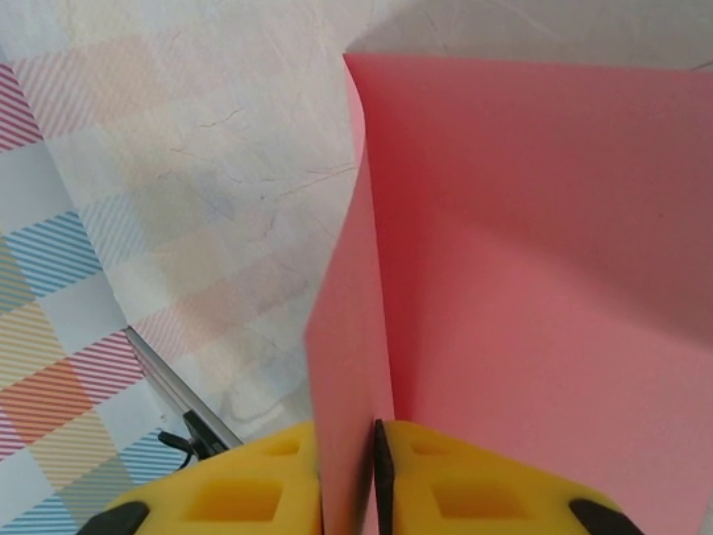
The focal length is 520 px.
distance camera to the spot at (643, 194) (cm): 9
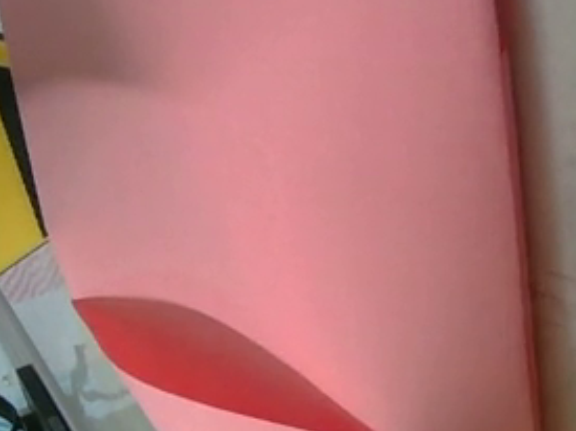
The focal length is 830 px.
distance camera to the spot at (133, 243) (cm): 13
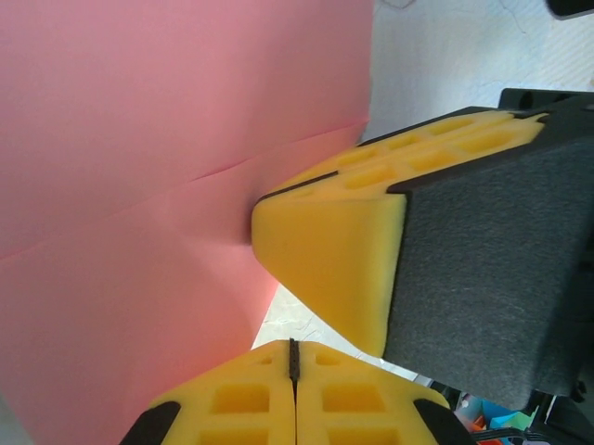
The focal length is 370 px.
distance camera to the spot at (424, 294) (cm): 7
